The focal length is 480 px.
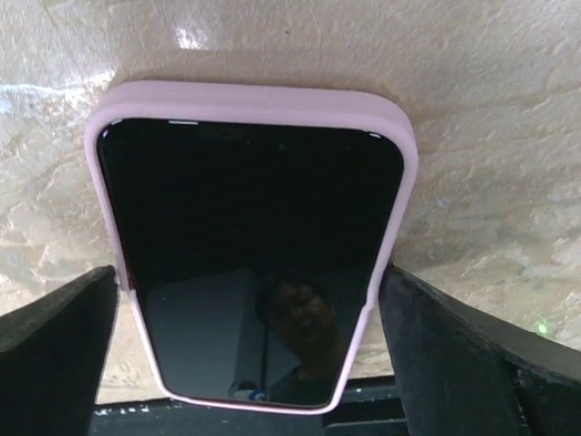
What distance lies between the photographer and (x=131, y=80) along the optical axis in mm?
106

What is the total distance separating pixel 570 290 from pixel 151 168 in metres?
0.13

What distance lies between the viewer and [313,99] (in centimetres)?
10.3

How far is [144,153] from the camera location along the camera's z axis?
4.22 inches

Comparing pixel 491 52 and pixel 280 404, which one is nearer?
pixel 491 52

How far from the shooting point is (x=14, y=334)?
8.6cm

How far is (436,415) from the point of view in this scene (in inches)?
4.25

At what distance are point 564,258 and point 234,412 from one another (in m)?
0.16

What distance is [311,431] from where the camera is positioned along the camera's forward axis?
0.782 feet

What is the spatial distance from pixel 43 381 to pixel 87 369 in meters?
0.03

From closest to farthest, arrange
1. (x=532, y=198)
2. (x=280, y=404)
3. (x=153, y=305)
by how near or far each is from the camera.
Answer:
1. (x=532, y=198)
2. (x=153, y=305)
3. (x=280, y=404)

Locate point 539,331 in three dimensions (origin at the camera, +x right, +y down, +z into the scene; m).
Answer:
(0.086, 0.040, 0.174)

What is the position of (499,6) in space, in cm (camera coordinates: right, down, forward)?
(3.9, -4.0, 9.4)

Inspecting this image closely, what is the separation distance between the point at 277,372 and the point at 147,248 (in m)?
0.08

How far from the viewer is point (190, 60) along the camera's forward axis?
103 millimetres

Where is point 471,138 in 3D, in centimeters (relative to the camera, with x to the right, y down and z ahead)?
(4.2, -1.9, 11.6)

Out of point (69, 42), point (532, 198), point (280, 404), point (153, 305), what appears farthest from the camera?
point (280, 404)

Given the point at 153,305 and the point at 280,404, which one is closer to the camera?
the point at 153,305

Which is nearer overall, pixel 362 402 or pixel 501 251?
pixel 501 251

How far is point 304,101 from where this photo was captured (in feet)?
0.34

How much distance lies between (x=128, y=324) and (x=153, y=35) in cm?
12.2

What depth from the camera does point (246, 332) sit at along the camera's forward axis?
16.2 centimetres

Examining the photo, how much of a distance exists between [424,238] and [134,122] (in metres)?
0.09
